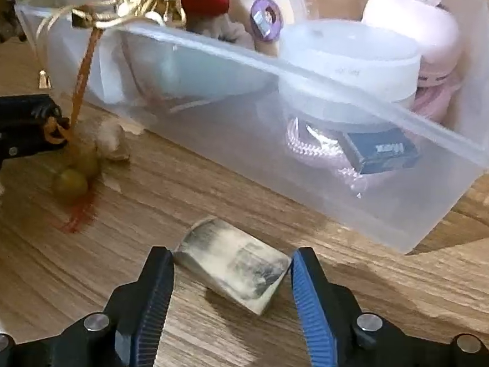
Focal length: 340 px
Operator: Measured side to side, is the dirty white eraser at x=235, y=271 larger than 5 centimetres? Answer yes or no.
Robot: no
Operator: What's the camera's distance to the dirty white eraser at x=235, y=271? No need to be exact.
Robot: around 5 inches
